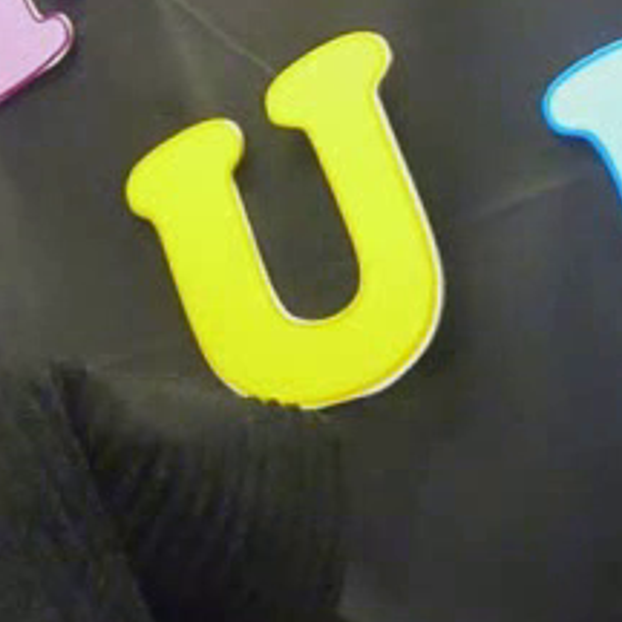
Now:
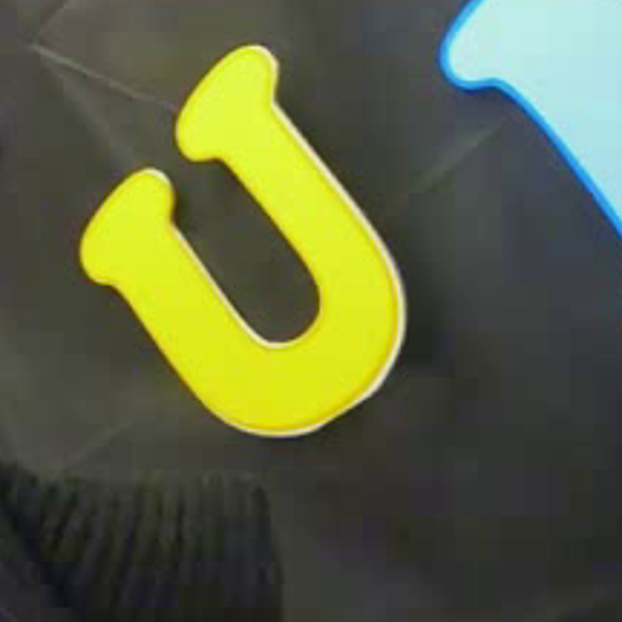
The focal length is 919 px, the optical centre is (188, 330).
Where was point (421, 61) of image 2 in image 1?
[525, 96]
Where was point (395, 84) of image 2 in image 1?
[493, 109]
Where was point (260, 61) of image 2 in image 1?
[373, 49]
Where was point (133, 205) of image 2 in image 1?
[197, 150]
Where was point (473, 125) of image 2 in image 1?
[554, 168]
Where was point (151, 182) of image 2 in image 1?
[222, 133]
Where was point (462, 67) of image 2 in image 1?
[561, 112]
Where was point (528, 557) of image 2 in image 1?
[471, 581]
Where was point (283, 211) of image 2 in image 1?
[349, 195]
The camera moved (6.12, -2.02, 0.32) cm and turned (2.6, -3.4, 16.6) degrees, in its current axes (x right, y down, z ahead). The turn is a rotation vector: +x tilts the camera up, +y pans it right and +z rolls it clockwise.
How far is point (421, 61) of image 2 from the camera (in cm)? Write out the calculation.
Match in image 1: (525, 96)
Lens distortion: too large to triangulate
Estimated depth ≈ 67.0 cm
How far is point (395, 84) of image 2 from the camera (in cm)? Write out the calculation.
Match in image 1: (493, 109)
Lens distortion: too large to triangulate
Estimated depth ≈ 68.7 cm
